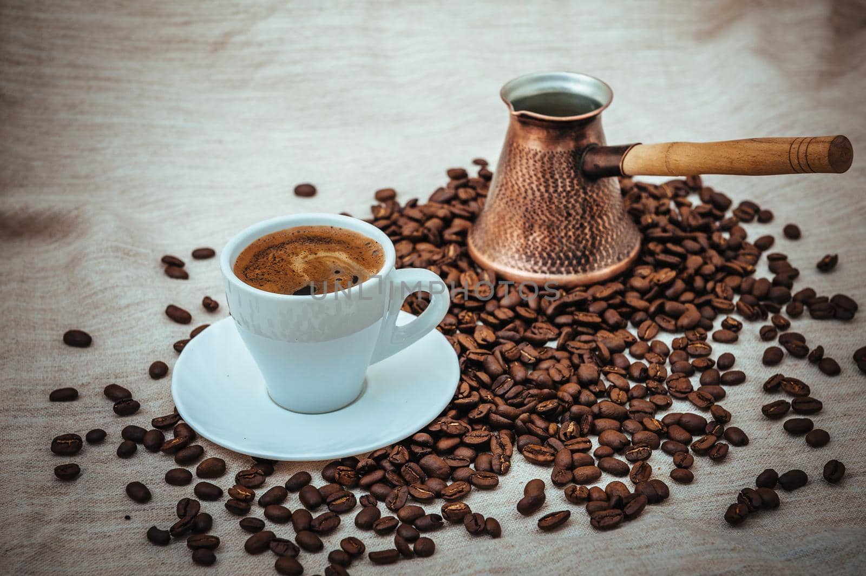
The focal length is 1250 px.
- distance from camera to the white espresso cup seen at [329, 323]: 49 cm
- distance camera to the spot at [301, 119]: 82 cm
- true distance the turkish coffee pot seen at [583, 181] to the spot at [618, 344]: 9 cm
